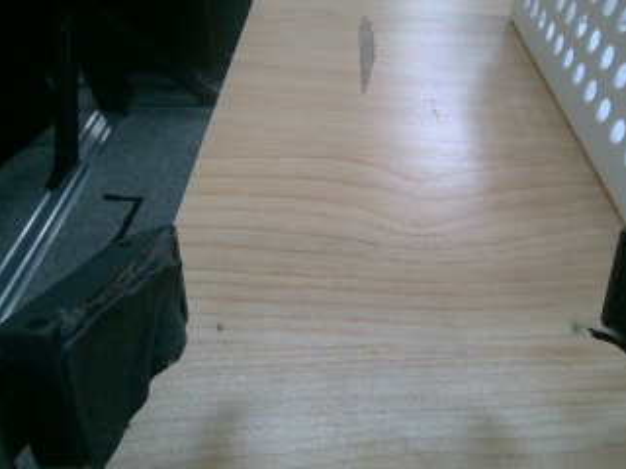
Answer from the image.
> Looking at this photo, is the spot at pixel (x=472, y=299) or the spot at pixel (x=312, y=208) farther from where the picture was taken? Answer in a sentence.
The spot at pixel (x=312, y=208) sits farther back.
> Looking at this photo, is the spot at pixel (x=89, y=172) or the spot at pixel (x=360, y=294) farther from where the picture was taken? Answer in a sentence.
The spot at pixel (x=89, y=172) sits farther back.
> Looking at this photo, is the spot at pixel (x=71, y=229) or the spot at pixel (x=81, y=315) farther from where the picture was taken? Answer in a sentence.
The spot at pixel (x=71, y=229) sits farther back.
